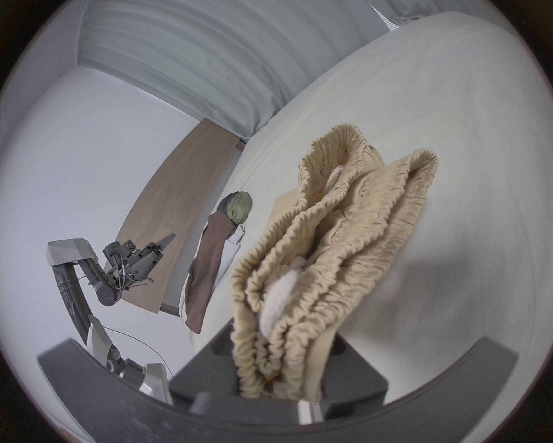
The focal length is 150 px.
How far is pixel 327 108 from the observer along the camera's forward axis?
36.7cm

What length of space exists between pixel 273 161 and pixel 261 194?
14.0 cm

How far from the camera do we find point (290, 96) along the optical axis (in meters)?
0.90

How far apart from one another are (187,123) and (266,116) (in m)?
0.69

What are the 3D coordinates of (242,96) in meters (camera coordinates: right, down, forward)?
(-0.265, -0.960, 0.943)

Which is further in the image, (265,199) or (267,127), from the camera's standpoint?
(267,127)

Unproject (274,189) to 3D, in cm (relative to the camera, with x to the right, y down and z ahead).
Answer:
(-0.6, -8.3, 38.8)

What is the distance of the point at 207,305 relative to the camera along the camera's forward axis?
39.5 cm

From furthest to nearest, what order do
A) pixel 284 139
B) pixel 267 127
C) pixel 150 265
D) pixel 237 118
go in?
pixel 237 118 → pixel 267 127 → pixel 284 139 → pixel 150 265

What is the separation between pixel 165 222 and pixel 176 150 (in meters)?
0.55

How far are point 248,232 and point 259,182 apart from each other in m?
0.20

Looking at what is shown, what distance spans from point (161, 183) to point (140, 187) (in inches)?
5.92

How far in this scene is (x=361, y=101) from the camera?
0.831 ft

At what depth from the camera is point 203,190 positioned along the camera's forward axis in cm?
98.8

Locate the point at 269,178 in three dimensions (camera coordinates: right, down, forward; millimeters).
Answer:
(-22, -134, 454)

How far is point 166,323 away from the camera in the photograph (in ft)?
2.07

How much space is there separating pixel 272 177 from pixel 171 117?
1.29m

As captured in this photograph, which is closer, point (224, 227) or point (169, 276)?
point (224, 227)

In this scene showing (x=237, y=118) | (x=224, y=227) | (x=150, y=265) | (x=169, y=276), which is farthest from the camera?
(x=237, y=118)

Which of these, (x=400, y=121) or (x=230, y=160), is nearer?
(x=400, y=121)

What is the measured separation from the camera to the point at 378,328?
99mm

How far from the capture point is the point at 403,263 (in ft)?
0.35

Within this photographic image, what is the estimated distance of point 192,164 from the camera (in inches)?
38.49
